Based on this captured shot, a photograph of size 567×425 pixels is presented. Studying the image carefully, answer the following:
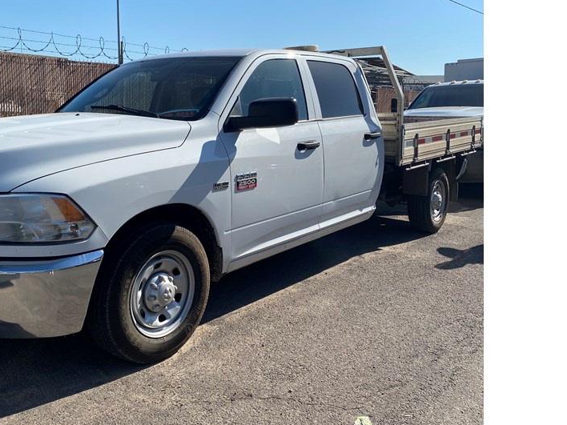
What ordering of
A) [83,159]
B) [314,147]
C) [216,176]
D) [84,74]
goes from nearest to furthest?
[83,159] < [216,176] < [314,147] < [84,74]

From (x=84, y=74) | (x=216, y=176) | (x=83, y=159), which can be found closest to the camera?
(x=83, y=159)

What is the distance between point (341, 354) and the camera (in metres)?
3.67

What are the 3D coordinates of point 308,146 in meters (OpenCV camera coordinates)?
(0.19, -0.50, 4.41)

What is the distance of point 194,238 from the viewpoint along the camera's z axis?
11.4 ft

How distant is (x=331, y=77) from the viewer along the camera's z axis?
5099mm

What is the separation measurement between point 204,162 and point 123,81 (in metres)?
1.44

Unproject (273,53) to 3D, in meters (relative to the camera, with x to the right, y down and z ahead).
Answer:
(-0.08, -1.24, 4.46)

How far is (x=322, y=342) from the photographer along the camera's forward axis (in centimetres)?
383

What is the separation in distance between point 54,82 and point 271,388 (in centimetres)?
1084

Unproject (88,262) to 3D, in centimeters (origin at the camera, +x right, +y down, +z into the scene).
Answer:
(-98, 25, 285)

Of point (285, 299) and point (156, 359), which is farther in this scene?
point (285, 299)

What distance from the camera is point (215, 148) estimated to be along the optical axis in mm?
3631

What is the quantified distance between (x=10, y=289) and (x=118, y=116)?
61.5 inches

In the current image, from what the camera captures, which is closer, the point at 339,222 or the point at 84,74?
the point at 339,222

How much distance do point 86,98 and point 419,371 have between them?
121 inches

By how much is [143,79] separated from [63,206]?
1.91 m

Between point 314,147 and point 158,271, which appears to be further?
point 314,147

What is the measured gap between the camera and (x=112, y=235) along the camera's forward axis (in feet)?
9.76

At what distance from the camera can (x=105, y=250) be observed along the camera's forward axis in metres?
3.01

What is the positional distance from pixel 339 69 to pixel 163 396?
338 centimetres

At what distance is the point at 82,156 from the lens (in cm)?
296

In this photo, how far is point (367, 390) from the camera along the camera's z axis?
325cm
